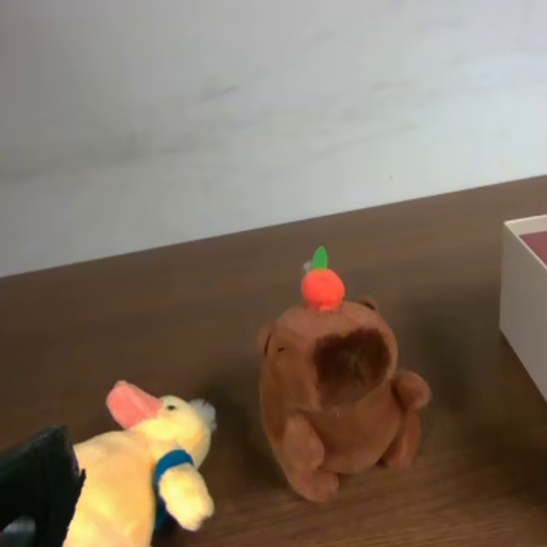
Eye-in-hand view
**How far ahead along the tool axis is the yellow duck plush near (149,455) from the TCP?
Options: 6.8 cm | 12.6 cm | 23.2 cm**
12.6 cm

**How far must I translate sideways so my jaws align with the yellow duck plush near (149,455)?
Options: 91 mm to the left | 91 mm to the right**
91 mm to the left

